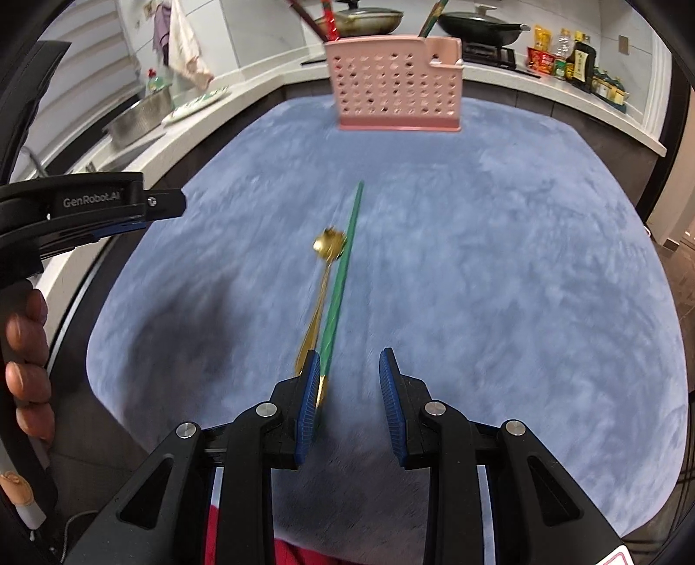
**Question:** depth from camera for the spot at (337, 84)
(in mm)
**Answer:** 294 millimetres

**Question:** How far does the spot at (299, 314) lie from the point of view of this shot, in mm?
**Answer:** 193 millimetres

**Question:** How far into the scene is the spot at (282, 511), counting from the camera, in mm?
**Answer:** 118 millimetres

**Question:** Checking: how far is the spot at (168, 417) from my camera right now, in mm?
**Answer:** 158 millimetres

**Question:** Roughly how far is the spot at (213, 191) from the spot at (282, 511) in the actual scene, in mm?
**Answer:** 363 millimetres

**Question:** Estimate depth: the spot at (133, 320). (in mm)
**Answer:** 217 millimetres

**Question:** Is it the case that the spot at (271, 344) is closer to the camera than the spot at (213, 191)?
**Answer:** Yes

